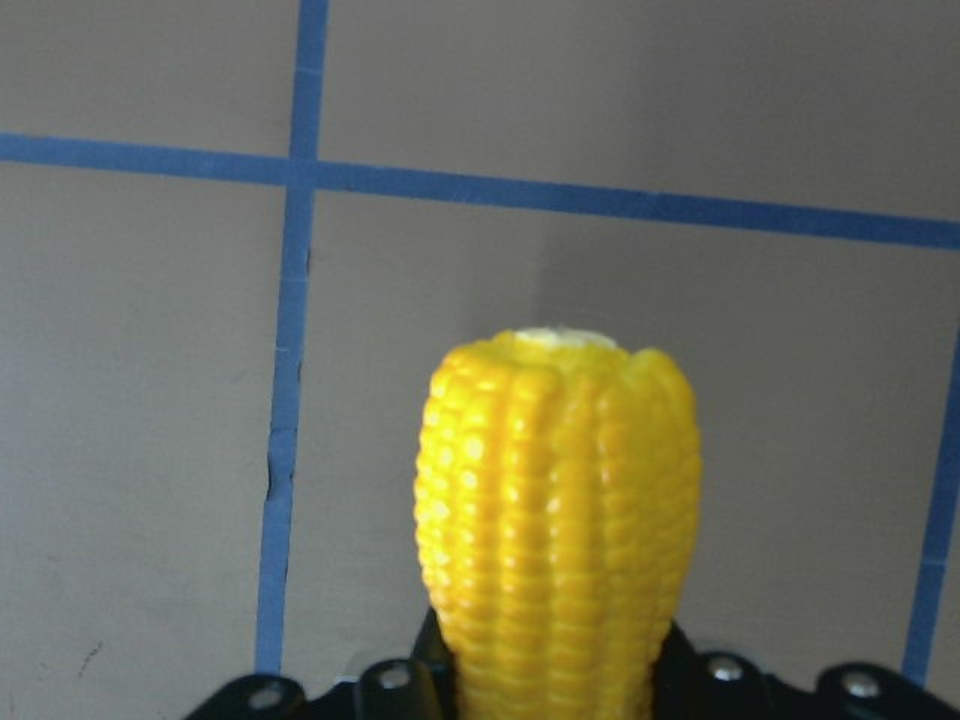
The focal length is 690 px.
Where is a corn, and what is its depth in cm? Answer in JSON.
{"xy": [558, 480], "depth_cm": 10.9}
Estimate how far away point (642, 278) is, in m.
0.24
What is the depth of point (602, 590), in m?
0.11
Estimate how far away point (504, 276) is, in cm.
24.4
